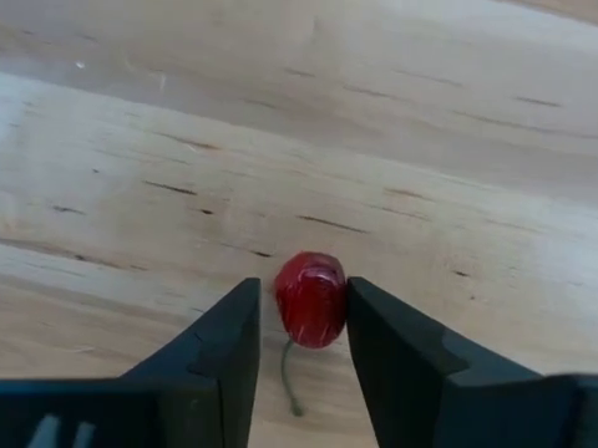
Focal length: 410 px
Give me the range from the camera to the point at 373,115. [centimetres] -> 11.5 centimeters.
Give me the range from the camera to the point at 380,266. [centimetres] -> 12.5 centimeters.
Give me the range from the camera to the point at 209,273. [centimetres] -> 12.1 centimeters.
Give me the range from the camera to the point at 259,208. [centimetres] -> 11.8 centimeters.
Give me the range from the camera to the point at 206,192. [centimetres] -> 11.5 centimeters.
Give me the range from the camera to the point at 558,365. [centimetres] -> 13.5 centimeters.
